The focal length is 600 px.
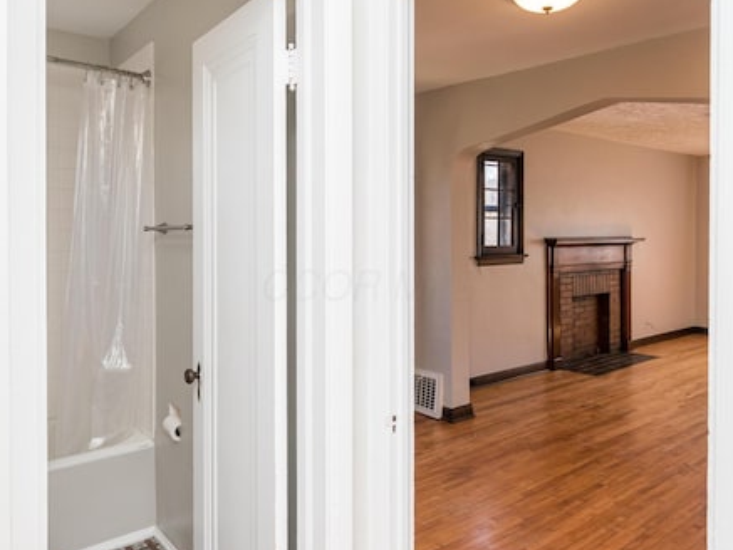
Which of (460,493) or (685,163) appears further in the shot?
(685,163)

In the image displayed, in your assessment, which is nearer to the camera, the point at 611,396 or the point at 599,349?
the point at 611,396

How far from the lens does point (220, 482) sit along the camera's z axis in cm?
191

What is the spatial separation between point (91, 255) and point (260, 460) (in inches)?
65.7

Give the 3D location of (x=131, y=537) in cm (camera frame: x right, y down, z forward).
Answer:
(-111, 124, 280)

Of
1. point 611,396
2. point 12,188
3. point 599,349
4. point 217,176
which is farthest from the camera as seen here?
point 599,349

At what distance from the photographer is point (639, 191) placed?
762cm

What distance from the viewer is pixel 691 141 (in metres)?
7.15

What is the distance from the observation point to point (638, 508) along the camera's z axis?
10.3 feet

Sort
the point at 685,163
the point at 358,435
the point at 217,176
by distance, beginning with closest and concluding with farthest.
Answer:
the point at 358,435 → the point at 217,176 → the point at 685,163

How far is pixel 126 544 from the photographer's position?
278 centimetres

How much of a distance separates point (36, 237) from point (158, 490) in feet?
6.92

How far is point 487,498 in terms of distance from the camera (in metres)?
3.28

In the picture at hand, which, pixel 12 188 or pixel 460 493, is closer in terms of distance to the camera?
pixel 12 188

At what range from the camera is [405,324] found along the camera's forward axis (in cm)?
160

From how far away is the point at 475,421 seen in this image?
4682 mm

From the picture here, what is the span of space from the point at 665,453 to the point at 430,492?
1.70 metres

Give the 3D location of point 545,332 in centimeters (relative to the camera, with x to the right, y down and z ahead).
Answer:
(193, 63, 639)

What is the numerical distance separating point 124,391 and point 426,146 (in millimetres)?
3087

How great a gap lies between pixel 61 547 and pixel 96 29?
258cm

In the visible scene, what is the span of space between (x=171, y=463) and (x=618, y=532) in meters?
2.16

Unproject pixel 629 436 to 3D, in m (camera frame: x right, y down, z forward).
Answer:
(1.90, 1.17, 4.27)

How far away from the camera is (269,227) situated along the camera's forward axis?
1.59 m
